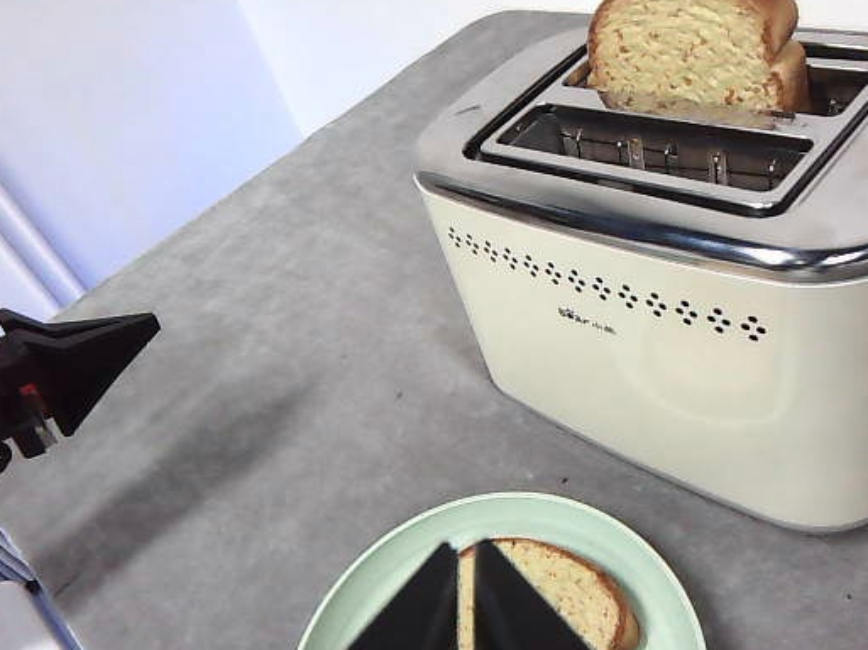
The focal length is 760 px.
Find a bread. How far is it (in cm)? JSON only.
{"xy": [675, 43], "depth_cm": 33.3}
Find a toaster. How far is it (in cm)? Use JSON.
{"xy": [731, 297], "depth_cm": 27.7}
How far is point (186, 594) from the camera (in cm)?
46.6
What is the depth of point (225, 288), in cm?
70.0
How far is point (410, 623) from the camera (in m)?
0.092
